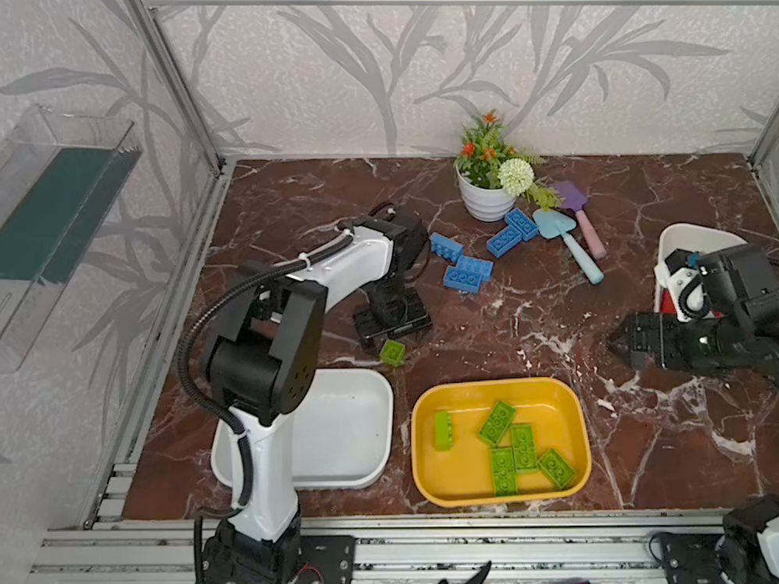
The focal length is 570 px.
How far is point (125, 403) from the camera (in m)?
0.95
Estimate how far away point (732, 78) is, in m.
1.12
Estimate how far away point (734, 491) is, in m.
0.81
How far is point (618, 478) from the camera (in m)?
0.82
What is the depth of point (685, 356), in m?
0.65
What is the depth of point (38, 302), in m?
0.63
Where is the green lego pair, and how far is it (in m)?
(553, 464), 0.815 m
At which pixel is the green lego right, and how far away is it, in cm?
(494, 426), 85.1 cm
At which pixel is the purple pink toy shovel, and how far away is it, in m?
(572, 196), 1.162 m
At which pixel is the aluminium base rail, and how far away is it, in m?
(400, 563), 0.765 m
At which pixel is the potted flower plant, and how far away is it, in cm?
(494, 175), 101.3 cm
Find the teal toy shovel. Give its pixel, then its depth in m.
(551, 224), 1.097 m
